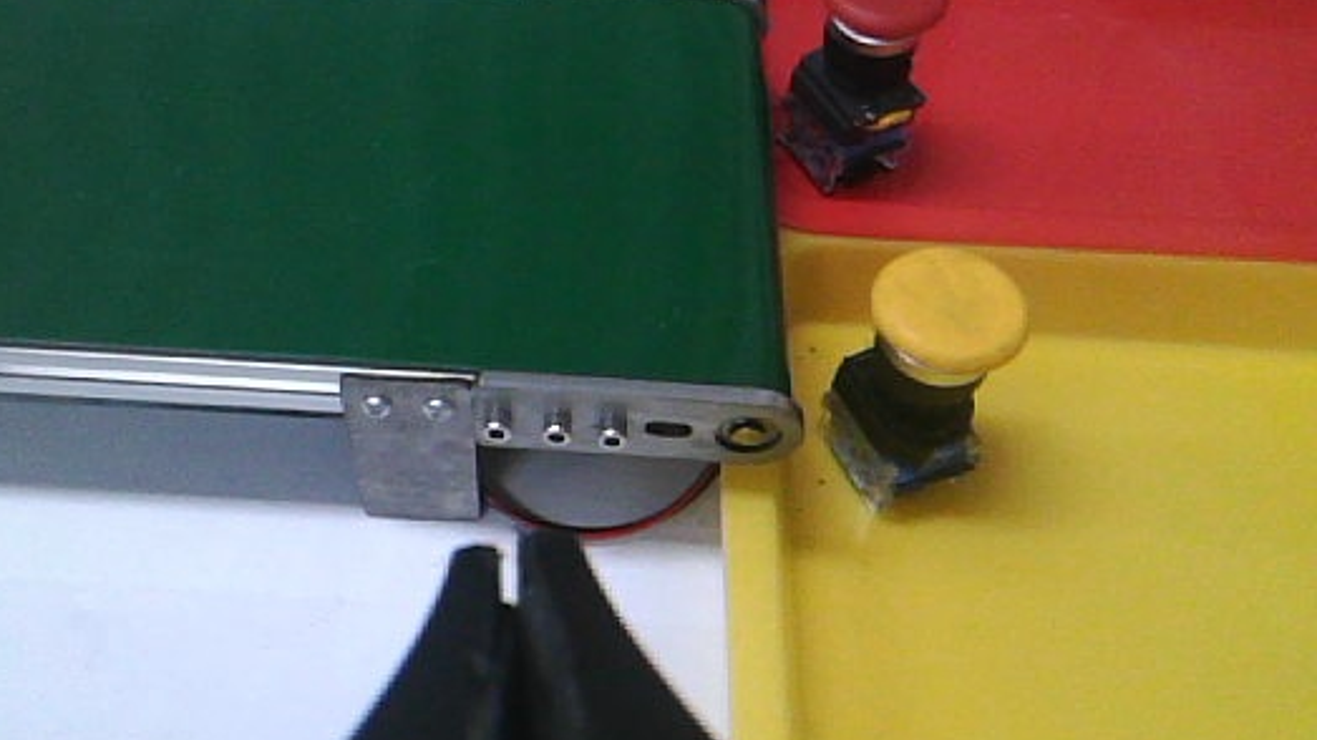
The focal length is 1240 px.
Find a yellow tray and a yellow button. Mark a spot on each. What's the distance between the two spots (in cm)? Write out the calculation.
Yellow tray: at (1028, 680), depth ≈ 32.5 cm
Yellow button: at (950, 313), depth ≈ 30.3 cm
Gap in the image plane ≈ 10.0 cm
Depth gap = 32.5 - 30.3 = 2.2 cm
Distance = sqrt(gap in the image plane^2 + depth gap^2) = sqrt(10.0^2 + 2.2^2) = 10.2 cm
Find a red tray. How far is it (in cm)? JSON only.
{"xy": [1119, 69], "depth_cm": 46.1}
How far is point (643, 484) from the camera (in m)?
0.361
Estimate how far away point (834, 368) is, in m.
0.387
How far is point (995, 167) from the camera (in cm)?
43.4
